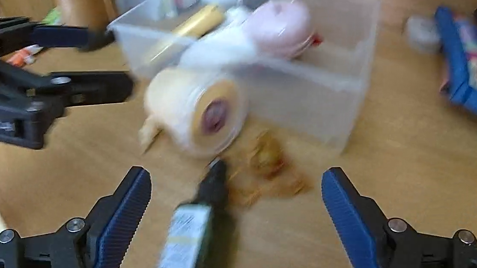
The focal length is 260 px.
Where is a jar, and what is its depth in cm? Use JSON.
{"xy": [196, 111], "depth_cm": 18.4}
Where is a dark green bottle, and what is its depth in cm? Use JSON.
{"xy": [196, 239], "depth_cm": 13.2}
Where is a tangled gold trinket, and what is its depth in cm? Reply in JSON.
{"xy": [264, 166], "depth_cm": 19.6}
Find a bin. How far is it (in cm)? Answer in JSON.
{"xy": [316, 98], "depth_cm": 18.4}
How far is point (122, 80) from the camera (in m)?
0.140
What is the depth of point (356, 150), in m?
0.213
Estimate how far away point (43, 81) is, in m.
0.104
